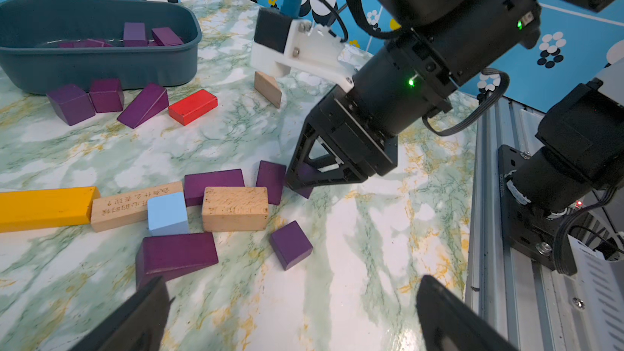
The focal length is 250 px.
Query: To get the yellow bar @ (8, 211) sliding toward the light-blue cube @ (165, 208), which side of it do I hit, right or left, camera view?
Result: Left.
Query: If the gripper and the light-blue cube @ (165, 208) were listed in the camera's left-to-right order, would the light-blue cube @ (165, 208) come first?
Result: Yes.
Query: Cutting the print down the middle and keeping only the left piece, would you still have most of the yellow bar?
Result: Yes.
